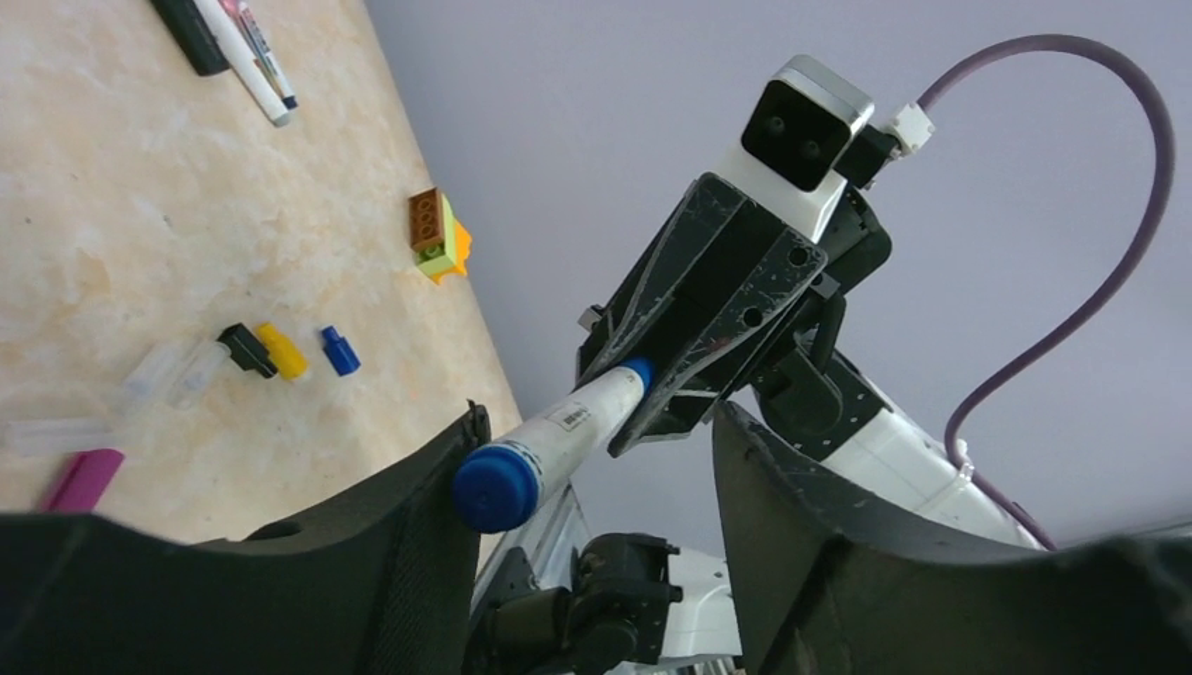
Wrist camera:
To grasp the blue cap at [494, 485], the gripper must open about 1.4 cm.
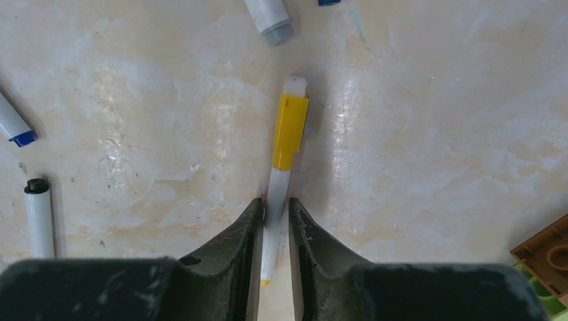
To grasp the yellow cap at [293, 108], the gripper must open about 1.2 cm.
